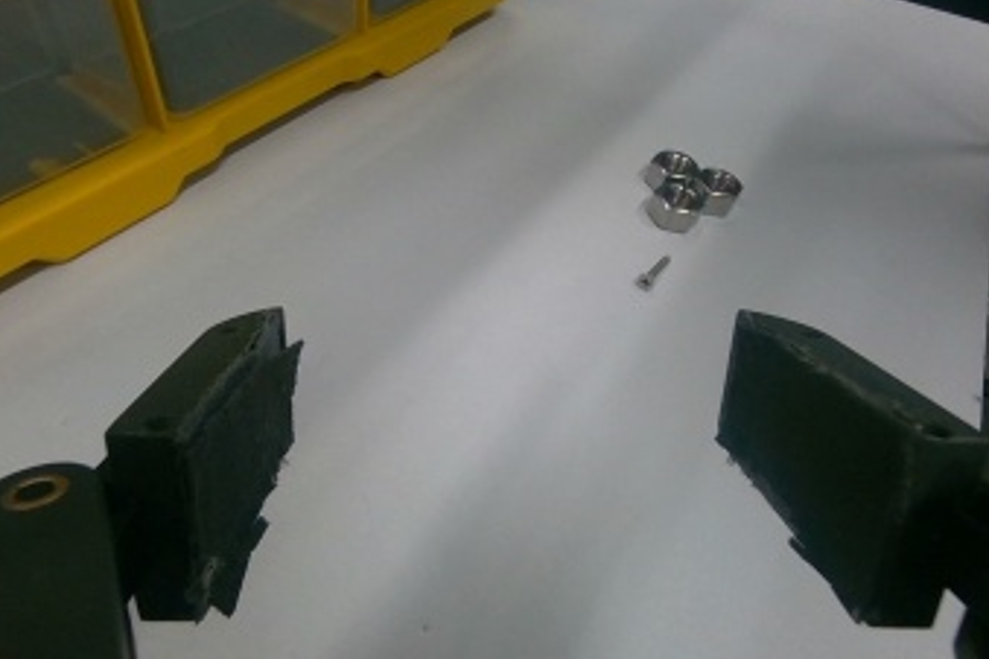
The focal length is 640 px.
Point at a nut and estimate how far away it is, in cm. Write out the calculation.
Position in the image: (672, 208)
Opposite edges: (654, 194), (696, 215)
Size in the image = √((696 - 654)² + (215 - 194)²) = 47 px
Actual size ≈ 2.0 cm
Depth = focal length × actual size / size in the image = 640 × 2.0 / 47 = 27.2 cm
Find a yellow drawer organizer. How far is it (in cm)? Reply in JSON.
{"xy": [51, 83], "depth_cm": 21.3}
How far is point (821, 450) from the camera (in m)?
0.077
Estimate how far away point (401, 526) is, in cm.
18.5
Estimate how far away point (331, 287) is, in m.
0.245
